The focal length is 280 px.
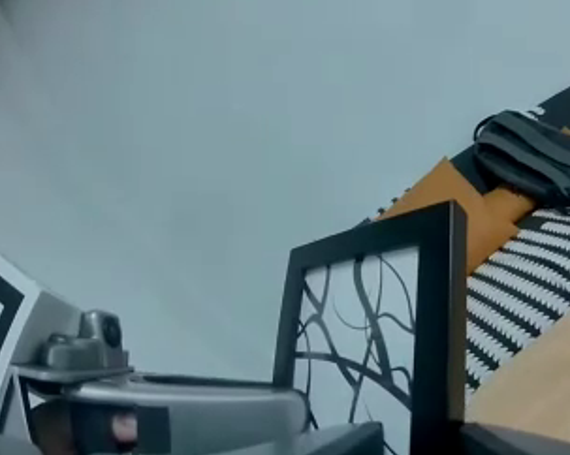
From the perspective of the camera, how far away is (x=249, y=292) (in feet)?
3.927

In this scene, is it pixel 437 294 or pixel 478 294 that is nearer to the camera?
pixel 437 294

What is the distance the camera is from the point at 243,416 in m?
0.106

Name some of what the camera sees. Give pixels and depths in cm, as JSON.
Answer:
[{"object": "dark jacket", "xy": [537, 147], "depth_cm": 74.0}]

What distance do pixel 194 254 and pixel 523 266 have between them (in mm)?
1168

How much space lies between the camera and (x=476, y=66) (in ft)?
3.066

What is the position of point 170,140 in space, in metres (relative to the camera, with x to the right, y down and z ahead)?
(-0.431, -0.320, 1.130)

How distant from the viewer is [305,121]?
1072mm

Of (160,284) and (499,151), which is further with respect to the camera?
(160,284)

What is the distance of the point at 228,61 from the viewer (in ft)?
3.488

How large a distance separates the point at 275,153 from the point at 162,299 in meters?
0.740

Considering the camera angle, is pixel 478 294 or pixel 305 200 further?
pixel 305 200

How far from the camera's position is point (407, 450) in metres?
0.081

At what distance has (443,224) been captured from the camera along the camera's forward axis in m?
0.100

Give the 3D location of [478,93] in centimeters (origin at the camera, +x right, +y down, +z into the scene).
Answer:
(71.0, -59.6, 94.8)

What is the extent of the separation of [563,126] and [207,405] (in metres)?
1.436

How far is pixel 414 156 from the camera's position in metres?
1.025

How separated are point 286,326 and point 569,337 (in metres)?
0.509
